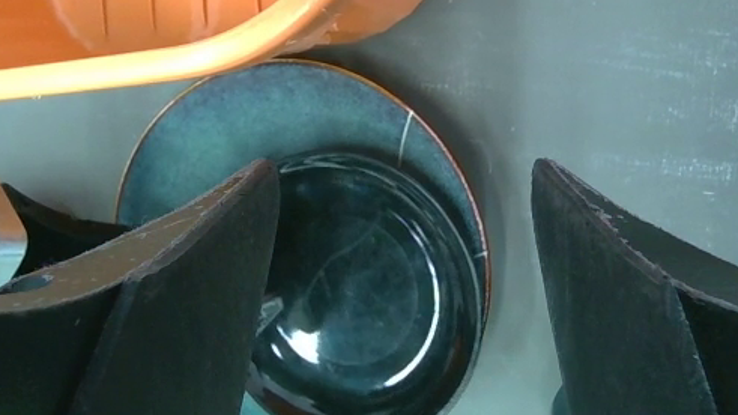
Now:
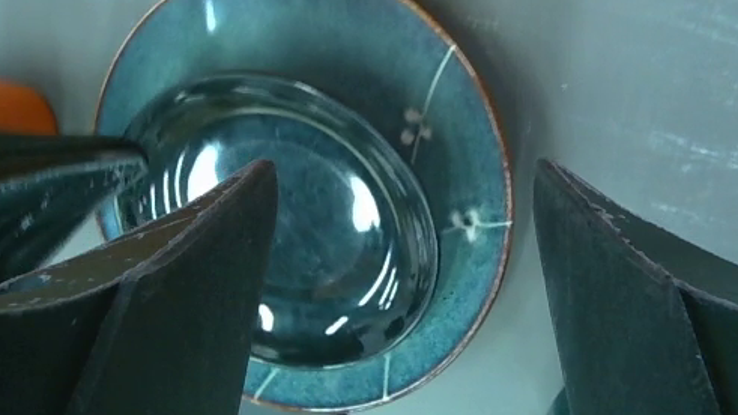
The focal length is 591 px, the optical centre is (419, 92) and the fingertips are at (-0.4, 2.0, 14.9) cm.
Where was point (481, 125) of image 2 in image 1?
[447, 173]
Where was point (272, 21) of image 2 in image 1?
[256, 116]
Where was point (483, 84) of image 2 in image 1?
[442, 140]
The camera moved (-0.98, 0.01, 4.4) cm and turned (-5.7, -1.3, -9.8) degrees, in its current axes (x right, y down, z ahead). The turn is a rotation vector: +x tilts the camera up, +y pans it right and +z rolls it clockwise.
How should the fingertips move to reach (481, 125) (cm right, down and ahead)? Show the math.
In image 1: (447, 173)
Lens distortion: small
Corrected for the turn = (447, 173) rotated by (5.7, 1.3, 9.8) degrees = (451, 119)
Shift in x = 451 - 481 = -30 px
Pixels from centre = 451 - 419 = 32 px
Depth = (focal length * move right - pixels from centre * move ahead) / shift = (591 * (-0.98) - 32 * 4.4) / (-30) = (-579.18 - 140.8) / (-30) = -719.98 / (-30) = 24.0 cm
Right of the camera = (x - centre x) * depth / focal length = (481 - 419) * 24.0 / 591 = 2.5 cm
Down from the camera = (y - centre y) * depth / focal length = (125 - 92) * 24.0 / 591 = 1.3 cm
Offset = (right, down, depth) - fingertips = (2.5, 1.3, 24.0) - (-0.4, 2.0, 14.9) = (2.9, -0.7, 9.1) cm
Between the fingers? no
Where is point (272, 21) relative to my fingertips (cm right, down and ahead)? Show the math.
In image 1: (256, 116)
Lens distortion: small
Corrected for the turn = (256, 116) rotated by (5.7, 1.3, 9.8) degrees = (273, 31)
Shift in y = 31 - 21 = 10 px
Pixels from centre = 31 - 92 = -61 px
Depth = (focal length * move down - pixels from centre * move ahead) / shift = (591 * 0.01 - (-61) * 4.4) / 10 = (5.91 - (-268.4)) / 10 = 274.31 / 10 = 27.4 cm
Right of the camera = (x - centre x) * depth / focal length = (272 - 419) * 27.4 / 591 = -6.8 cm
Down from the camera = (y - centre y) * depth / focal length = (21 - 92) * 27.4 / 591 = -3.3 cm
Offset = (right, down, depth) - fingertips = (-6.8, -3.3, 27.4) - (-0.4, 2.0, 14.9) = (-6.4, -5.3, 12.5) cm
Between the fingers? no
